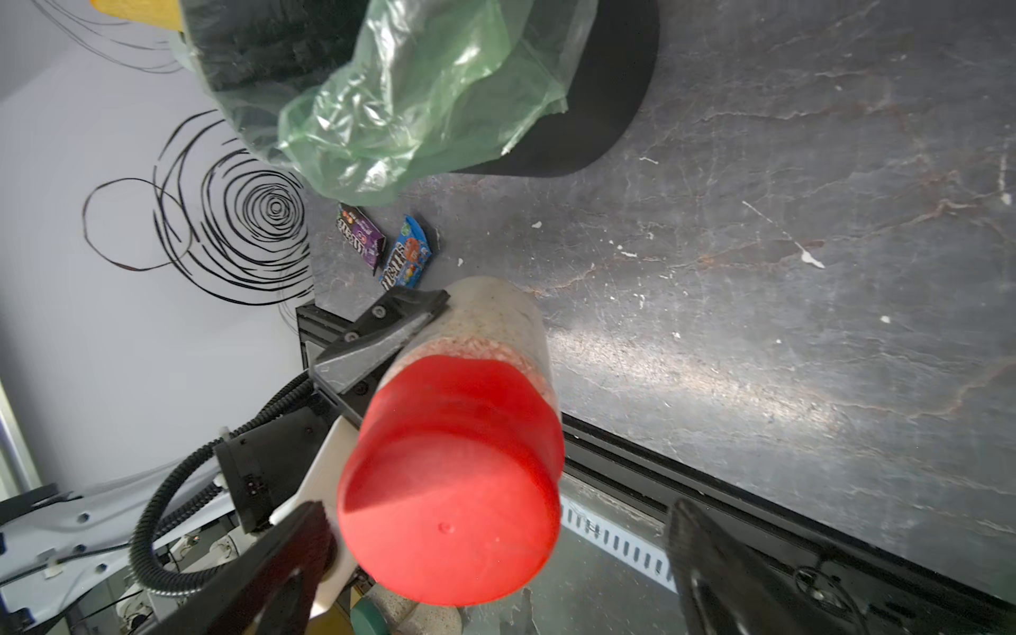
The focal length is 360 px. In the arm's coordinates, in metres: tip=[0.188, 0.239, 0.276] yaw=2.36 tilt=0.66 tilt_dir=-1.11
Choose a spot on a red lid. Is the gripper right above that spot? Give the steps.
Red lid: pixel (450, 494)
Going straight down, the gripper lands at: (500, 518)
Gap right in the image: about -0.010 m
Gap up in the image: about 0.009 m
Image right, in the arm's axes = (cos(yaw), sin(yaw)) = (cos(2.36), sin(2.36)) = (-0.710, 0.704)
Image up, in the arm's axes = (-sin(yaw), cos(yaw)) = (-0.704, -0.710)
Move = gap right * image right + gap up * image up = -0.010 * (-0.710, 0.704) + 0.009 * (-0.704, -0.710) = (0.001, -0.013) m
New position = tip + move = (0.188, 0.239) + (0.001, -0.013) = (0.189, 0.226) m
Distance to move = sqrt(0.001^2 + (-0.013)^2) = 0.013 m
Lined up (within 0.02 m)? 0.013 < 0.02, so yes
